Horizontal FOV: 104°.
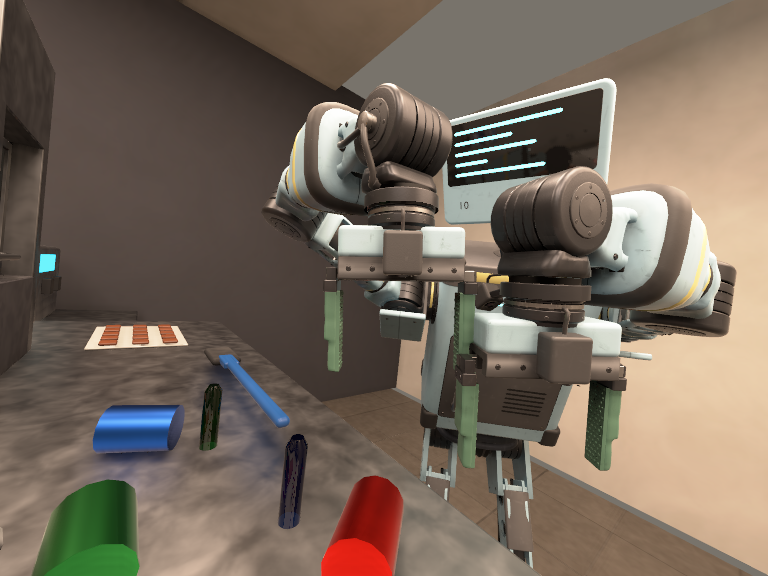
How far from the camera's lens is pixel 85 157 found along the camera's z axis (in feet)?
5.774

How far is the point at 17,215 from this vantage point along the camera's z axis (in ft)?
2.556

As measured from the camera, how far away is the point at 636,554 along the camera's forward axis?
4.890 ft

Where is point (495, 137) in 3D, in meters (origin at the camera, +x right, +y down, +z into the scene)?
(0.223, -0.302, 0.598)

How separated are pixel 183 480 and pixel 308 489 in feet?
0.548

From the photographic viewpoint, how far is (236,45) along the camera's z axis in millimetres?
2207

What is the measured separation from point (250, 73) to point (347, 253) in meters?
2.766

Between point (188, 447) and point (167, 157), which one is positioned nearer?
point (188, 447)

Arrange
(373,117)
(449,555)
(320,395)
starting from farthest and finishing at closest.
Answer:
1. (320,395)
2. (449,555)
3. (373,117)

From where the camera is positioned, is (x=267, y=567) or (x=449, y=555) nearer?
(x=267, y=567)

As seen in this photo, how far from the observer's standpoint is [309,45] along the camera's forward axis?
2231mm

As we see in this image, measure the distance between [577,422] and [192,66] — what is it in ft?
11.955

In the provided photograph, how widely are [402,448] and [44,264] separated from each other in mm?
2293

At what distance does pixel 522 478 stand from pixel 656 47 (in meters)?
2.715

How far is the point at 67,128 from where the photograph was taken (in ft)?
5.595

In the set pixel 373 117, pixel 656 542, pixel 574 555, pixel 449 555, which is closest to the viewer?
pixel 373 117

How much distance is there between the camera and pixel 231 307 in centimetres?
232.7

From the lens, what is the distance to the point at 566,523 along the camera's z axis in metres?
1.650

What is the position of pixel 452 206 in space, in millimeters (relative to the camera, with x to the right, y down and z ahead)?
(160, -190, 697)

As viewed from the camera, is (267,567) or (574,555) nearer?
(267,567)

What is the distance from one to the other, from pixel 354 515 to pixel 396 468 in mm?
202

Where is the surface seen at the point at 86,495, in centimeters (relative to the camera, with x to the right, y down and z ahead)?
(-27.9, 19.5, 28.0)

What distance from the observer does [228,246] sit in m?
2.280
